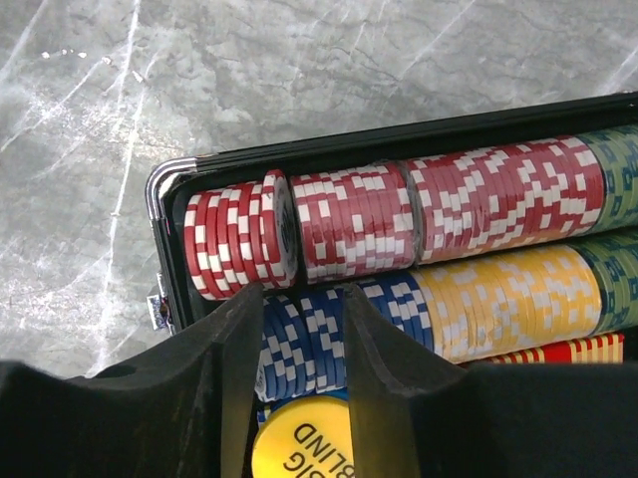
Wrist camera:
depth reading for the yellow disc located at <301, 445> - 7 in
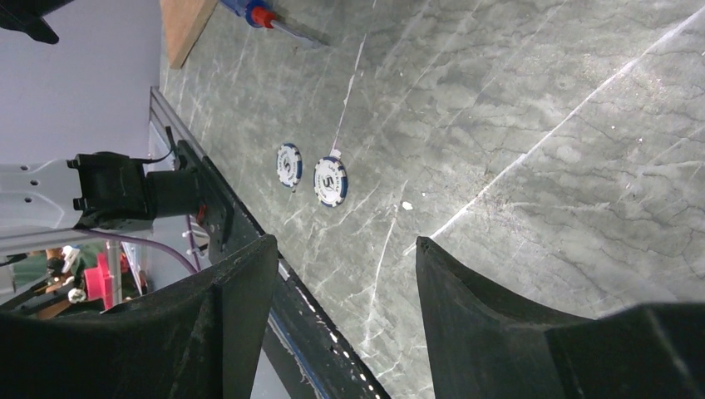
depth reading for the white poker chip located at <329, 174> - 11 in
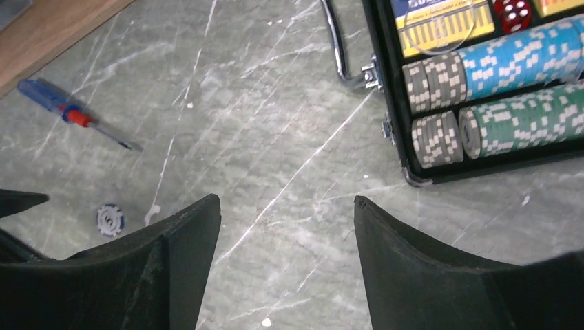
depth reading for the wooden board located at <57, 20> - 14 in
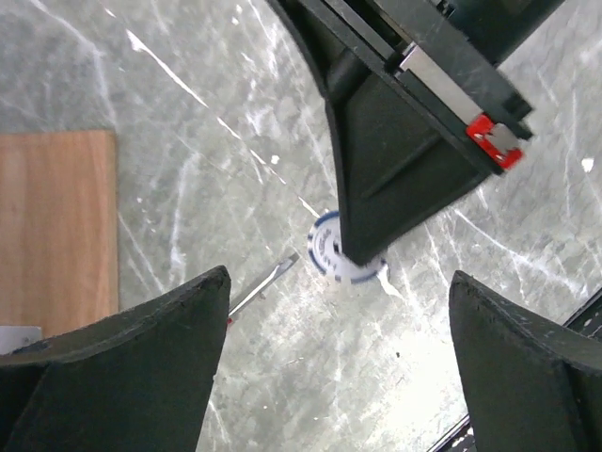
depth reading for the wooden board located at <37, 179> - 14 in
